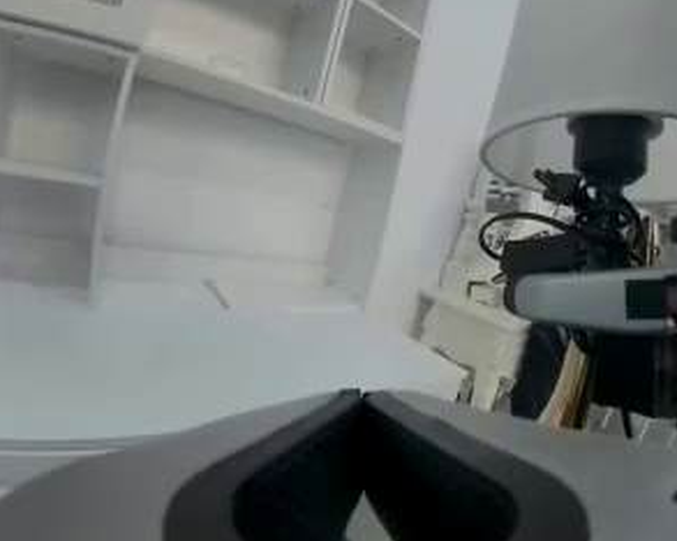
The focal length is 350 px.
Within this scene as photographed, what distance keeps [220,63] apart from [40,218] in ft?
1.855

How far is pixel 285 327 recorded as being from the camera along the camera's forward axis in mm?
809

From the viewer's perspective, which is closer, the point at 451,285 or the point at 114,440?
the point at 114,440

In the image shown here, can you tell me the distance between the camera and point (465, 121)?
1.398 metres

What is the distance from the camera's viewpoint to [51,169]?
1.714 feet

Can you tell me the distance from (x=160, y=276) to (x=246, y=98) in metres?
0.512

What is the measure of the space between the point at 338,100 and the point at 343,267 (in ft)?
1.748

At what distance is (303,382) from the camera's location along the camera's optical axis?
1.959 feet

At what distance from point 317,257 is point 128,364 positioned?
0.724 m

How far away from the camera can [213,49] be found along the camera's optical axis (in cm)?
78.3

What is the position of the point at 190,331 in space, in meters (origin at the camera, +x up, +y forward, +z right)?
(-0.124, 0.673, -0.293)

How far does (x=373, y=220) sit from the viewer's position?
100.6 cm

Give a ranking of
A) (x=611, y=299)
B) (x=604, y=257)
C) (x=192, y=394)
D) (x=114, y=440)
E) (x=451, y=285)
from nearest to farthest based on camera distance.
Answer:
(x=611, y=299)
(x=604, y=257)
(x=114, y=440)
(x=192, y=394)
(x=451, y=285)

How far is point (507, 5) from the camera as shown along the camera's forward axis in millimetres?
1365

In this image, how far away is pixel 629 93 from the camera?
9.2 cm

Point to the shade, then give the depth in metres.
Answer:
(613, 31), 0.094 metres

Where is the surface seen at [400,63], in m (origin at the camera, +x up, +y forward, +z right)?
(0.610, 0.908, 0.179)

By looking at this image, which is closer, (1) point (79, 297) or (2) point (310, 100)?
(1) point (79, 297)
